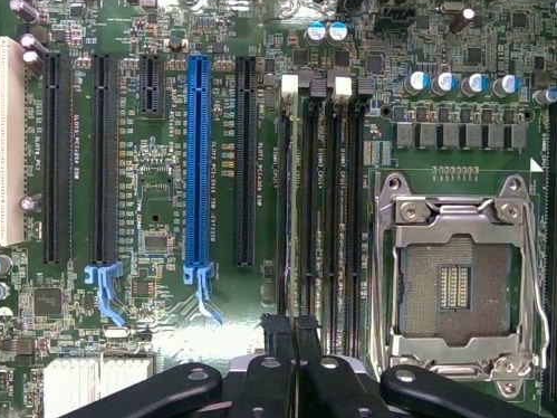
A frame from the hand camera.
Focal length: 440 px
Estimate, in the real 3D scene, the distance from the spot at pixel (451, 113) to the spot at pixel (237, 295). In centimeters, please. Looks like 12.8 centimeters.
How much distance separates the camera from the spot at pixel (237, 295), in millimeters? It's 200 millimeters away.
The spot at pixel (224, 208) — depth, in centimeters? About 19.8 centimeters from the camera.
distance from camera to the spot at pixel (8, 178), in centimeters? Close to 18.1 centimeters.
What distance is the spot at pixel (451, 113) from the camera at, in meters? Approximately 0.200 meters.
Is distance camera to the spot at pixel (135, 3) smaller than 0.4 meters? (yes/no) Yes.
